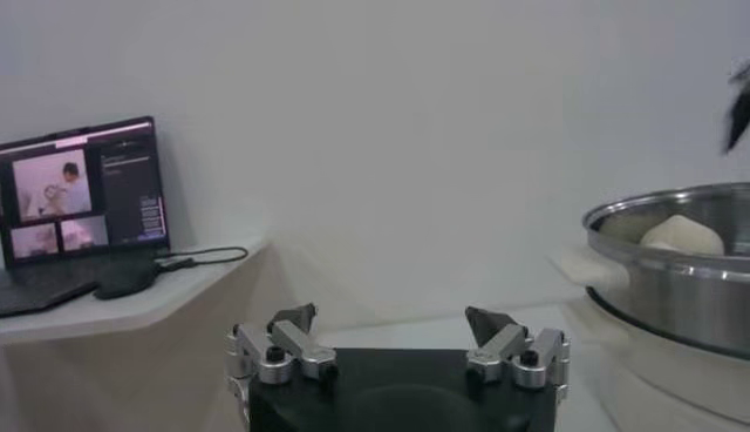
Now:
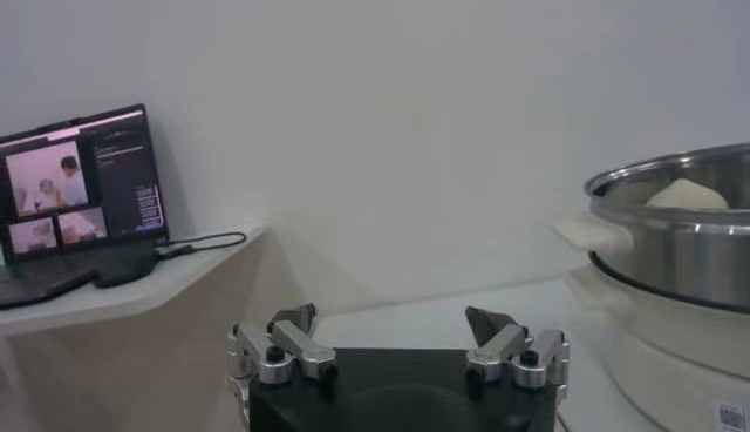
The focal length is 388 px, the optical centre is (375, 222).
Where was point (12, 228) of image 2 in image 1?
[14, 232]
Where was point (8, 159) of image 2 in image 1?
[15, 164]
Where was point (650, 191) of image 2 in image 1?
[647, 225]
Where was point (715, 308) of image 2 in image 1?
[708, 350]
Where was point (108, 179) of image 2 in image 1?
[112, 187]
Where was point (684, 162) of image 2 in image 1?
[680, 198]
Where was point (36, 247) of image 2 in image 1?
[38, 252]
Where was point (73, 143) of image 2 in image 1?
[80, 151]
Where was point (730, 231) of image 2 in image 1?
[723, 276]
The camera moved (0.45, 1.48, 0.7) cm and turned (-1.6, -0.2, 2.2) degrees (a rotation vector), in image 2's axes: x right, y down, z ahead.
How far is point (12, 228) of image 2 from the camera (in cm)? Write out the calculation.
Match in image 1: (14, 232)
Lens distortion: small
Without the rotation = (14, 232) rotated by (1.6, 0.2, -2.2) degrees = (17, 235)
Disparity in y = 235 - 228 = 7 px, too small to triangulate
Depth by eye ≈ 72.9 cm
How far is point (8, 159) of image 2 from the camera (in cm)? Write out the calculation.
Match in image 1: (15, 164)
Lens distortion: small
Without the rotation = (15, 164) rotated by (1.6, 0.2, -2.2) degrees = (14, 167)
Disparity in y = 167 - 159 = 8 px, too small to triangulate
Depth by eye ≈ 72.3 cm
